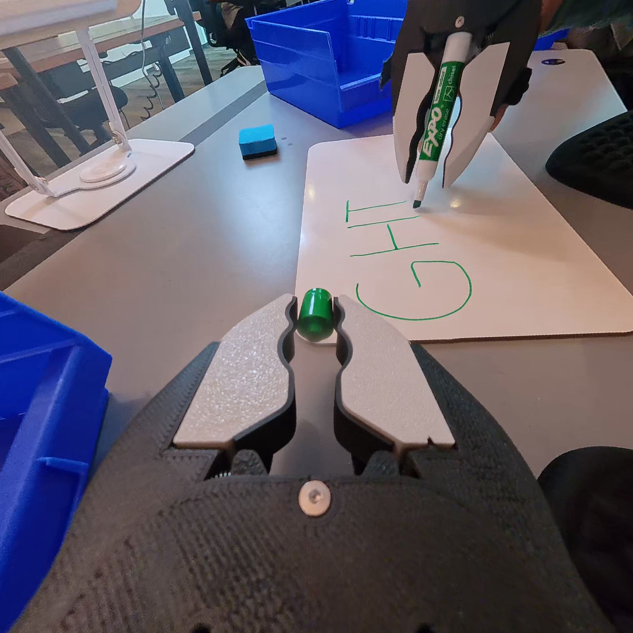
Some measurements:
**Who is nearer to the camera, the green marker cap located at (315, 318) or the blue eraser located at (257, 141)?**
green marker cap

**Which is nearer to the camera, would you say: the green-and-white marker located at (438, 116) or the blue bin located at (328, 65)?**
green-and-white marker

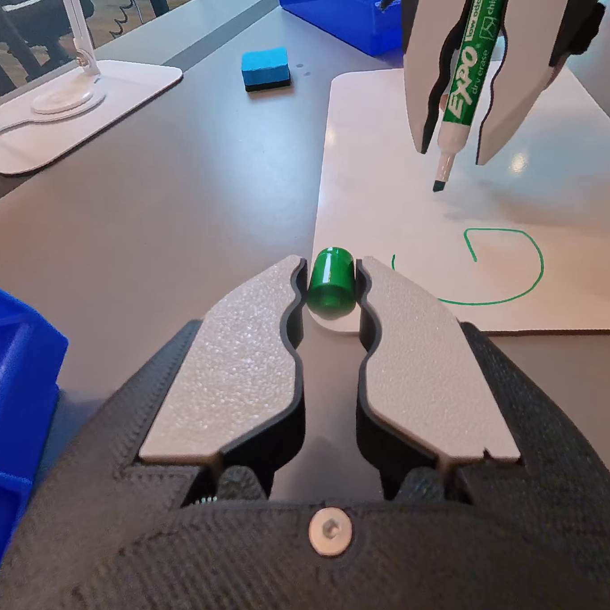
**Who is nearer to the camera, the green cap located at (331, 281) or the whiteboard located at (599, 191)?**
green cap

**Which is nearer to the camera, would you say: the table located at (159, 205) or the spot at pixel (505, 245)?**
spot at pixel (505, 245)

